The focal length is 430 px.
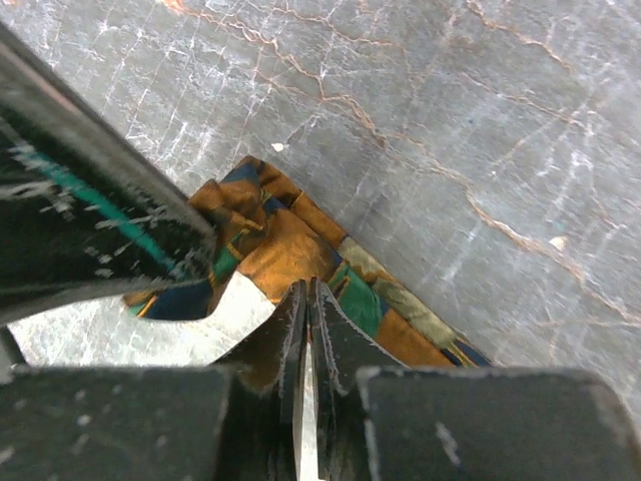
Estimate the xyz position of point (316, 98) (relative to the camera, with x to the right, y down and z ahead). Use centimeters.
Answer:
(-0.1, -5.5, 16.8)

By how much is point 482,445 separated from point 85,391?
0.030 metres

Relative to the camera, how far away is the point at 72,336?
0.647ft

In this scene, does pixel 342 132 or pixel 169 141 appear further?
pixel 169 141

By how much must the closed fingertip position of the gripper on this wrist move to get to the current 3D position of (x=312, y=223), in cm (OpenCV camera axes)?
(0.2, -2.3, 1.3)

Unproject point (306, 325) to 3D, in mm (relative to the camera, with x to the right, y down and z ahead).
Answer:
(-3, 21, 108)

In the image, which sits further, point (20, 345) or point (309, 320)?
point (20, 345)

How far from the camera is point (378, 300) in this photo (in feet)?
0.492

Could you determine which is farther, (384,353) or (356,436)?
(384,353)

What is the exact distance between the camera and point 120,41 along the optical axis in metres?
0.196

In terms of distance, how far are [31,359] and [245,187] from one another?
0.563ft

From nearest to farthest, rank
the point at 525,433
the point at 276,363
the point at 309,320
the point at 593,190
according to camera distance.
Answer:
the point at 525,433 < the point at 276,363 < the point at 309,320 < the point at 593,190

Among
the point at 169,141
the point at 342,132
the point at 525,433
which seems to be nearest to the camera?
the point at 525,433

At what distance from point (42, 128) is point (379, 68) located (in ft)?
0.420

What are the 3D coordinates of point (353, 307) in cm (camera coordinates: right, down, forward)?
(1.1, 2.3, 15.0)

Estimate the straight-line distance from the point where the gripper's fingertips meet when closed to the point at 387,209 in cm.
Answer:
4.2

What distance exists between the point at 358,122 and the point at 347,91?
1.3 centimetres

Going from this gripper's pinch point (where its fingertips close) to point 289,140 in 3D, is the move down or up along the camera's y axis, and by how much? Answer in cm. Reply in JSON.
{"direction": "up", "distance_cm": 5.7}

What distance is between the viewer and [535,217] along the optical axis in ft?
0.477

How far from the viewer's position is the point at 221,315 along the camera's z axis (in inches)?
6.93

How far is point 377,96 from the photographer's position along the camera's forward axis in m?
0.162

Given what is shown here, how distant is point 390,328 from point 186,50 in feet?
0.471

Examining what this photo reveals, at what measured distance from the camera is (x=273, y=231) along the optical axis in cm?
16.1

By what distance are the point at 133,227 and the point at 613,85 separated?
0.495 feet

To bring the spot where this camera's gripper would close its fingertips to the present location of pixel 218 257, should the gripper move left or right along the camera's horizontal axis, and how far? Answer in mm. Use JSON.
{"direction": "left", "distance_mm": 18}

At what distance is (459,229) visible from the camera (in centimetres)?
15.2

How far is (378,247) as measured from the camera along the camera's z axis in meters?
0.160
